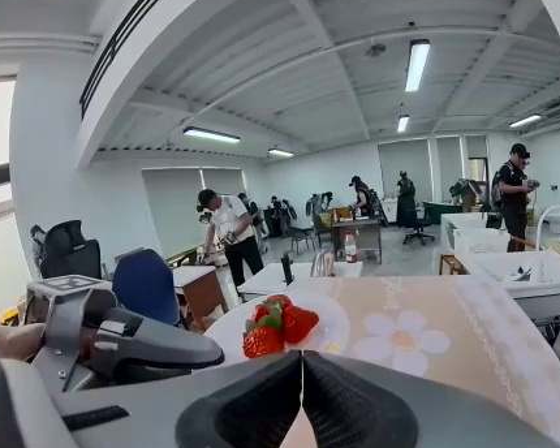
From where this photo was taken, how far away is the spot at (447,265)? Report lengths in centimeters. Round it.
Its depth is about 107 cm.
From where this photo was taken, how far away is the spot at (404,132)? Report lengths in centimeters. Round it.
Its depth is about 449 cm.
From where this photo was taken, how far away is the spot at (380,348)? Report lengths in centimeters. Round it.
Its depth is about 28 cm.
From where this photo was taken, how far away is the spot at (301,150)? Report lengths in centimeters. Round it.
Its depth is about 503 cm.
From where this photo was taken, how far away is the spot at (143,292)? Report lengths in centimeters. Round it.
Its depth is about 116 cm.
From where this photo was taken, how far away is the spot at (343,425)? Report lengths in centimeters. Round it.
Its depth is about 5 cm.
